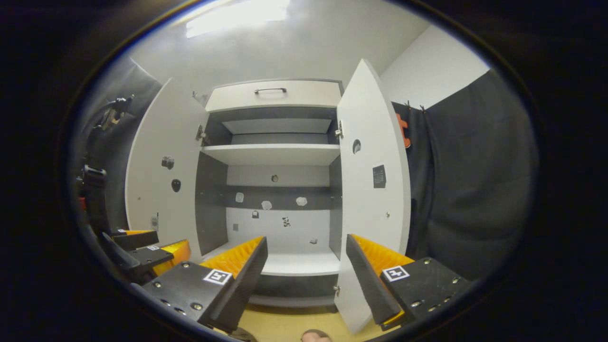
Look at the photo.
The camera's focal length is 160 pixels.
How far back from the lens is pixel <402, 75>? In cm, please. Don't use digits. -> one hundred fifteen centimetres
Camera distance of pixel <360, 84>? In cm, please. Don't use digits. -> twenty-seven centimetres
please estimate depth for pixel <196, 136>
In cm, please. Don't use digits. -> thirty-eight centimetres
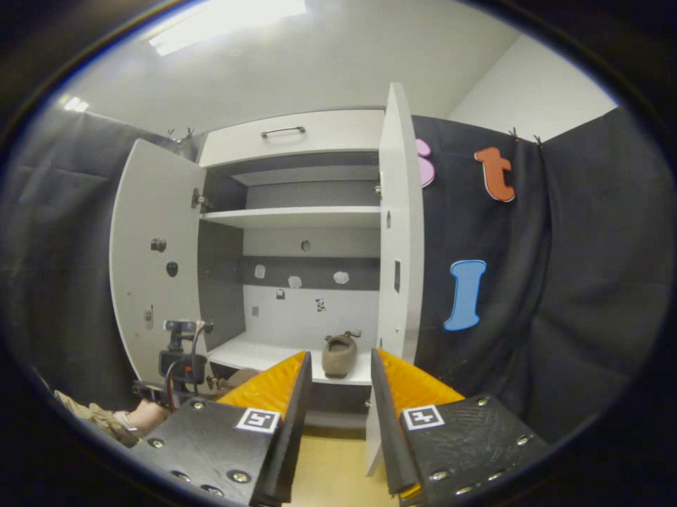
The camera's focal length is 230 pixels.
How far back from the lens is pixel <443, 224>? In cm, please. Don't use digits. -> seventy centimetres
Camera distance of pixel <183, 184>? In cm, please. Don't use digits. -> forty-three centimetres
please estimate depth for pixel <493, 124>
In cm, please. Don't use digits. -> one hundred thirteen centimetres
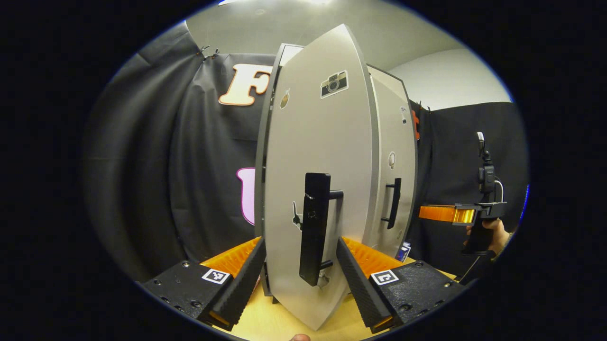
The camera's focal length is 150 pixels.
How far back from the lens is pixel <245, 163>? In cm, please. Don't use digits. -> sixty-one centimetres
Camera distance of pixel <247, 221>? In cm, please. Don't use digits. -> sixty-one centimetres
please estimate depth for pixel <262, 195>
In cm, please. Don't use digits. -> thirty centimetres
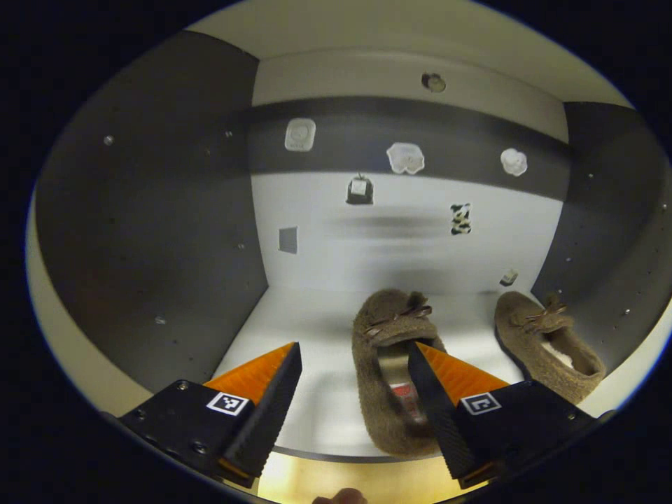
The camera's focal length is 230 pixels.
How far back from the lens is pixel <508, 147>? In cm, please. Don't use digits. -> twenty centimetres
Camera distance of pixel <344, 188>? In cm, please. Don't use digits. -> twenty-six centimetres
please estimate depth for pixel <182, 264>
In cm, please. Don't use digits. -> sixteen centimetres
